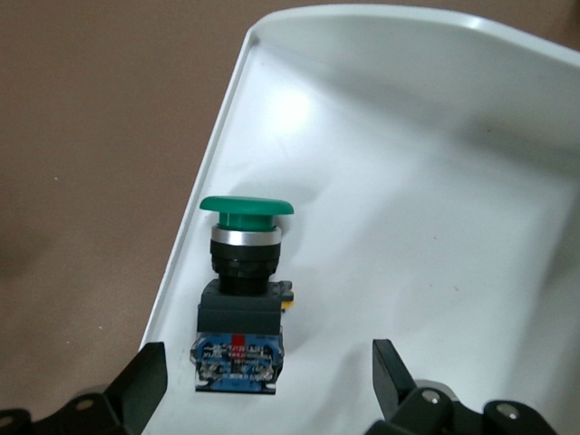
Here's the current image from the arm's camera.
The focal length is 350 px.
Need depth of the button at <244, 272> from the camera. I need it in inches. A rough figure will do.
5 in
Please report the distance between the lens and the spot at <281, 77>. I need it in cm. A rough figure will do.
16 cm
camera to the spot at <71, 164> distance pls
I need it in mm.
244 mm
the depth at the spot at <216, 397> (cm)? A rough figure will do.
16 cm
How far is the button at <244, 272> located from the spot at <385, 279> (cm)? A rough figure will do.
7 cm
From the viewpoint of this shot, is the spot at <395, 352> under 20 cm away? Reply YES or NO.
YES
